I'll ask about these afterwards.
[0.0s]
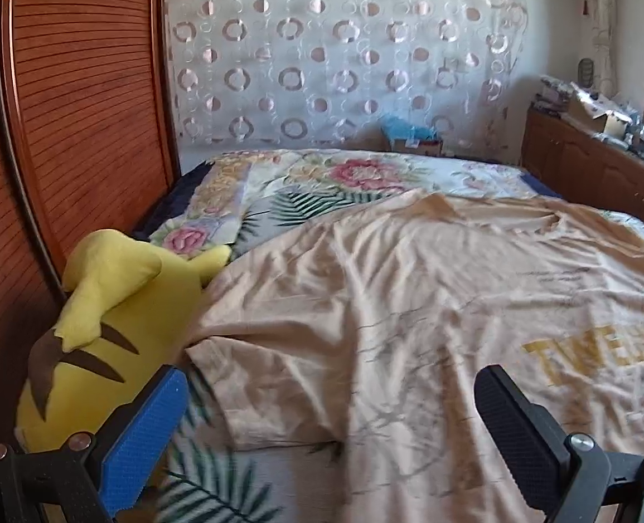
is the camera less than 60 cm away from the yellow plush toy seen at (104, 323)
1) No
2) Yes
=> 2
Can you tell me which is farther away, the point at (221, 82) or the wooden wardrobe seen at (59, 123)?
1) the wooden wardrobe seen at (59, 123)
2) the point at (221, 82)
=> 2
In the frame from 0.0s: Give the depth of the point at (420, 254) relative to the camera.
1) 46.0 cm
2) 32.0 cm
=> 2
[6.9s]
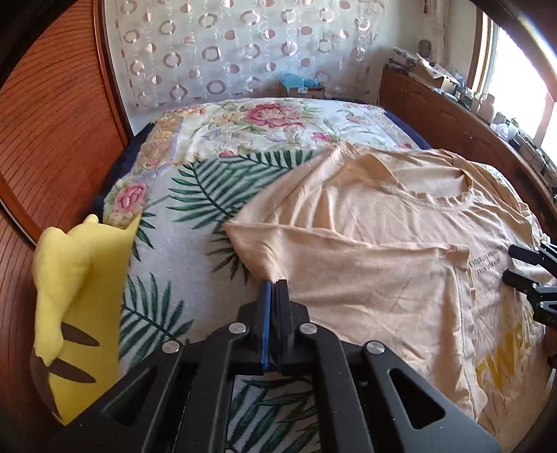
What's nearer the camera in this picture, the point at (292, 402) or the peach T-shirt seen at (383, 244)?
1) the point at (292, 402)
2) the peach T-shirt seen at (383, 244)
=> 1
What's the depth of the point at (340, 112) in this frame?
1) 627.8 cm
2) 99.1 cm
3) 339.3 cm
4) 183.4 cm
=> 2
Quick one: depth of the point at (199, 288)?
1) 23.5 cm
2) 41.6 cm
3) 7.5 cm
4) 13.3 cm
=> 4
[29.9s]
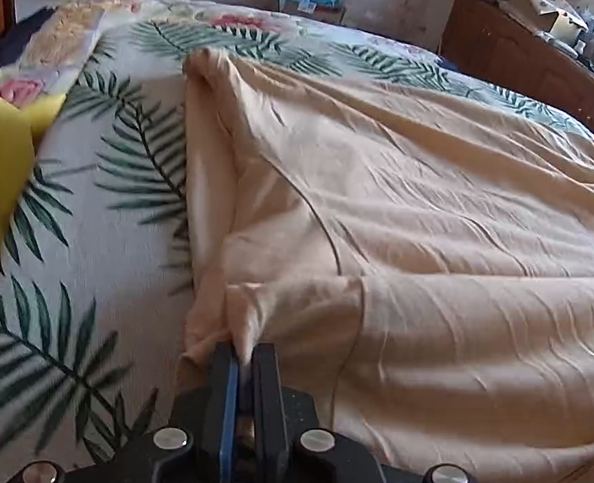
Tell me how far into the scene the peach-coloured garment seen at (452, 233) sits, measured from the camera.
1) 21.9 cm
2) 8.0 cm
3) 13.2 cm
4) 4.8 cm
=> 1
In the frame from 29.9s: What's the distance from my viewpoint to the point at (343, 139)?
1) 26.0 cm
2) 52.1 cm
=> 1
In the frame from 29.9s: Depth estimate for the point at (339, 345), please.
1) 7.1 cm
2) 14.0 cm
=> 2
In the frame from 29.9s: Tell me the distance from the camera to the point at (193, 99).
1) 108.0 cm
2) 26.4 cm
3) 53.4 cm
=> 2
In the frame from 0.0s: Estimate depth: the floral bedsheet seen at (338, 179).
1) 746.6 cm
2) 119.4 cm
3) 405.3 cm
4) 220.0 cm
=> 2
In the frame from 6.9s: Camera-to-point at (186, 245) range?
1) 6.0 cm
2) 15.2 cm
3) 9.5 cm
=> 2
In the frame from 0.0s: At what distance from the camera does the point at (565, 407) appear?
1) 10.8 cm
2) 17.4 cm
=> 2
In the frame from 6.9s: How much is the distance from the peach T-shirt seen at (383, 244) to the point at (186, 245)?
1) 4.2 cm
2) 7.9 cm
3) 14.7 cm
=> 3
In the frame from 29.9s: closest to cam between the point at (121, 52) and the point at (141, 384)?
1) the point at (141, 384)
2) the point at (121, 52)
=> 1
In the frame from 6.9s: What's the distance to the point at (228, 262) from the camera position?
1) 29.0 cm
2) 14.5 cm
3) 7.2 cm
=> 2
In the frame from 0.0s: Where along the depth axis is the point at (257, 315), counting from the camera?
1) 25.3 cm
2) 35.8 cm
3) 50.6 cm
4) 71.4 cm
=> 1
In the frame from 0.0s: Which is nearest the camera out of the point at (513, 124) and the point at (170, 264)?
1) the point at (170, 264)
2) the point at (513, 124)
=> 1
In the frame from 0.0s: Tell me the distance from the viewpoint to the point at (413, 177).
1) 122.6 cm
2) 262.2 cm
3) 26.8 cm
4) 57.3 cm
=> 1
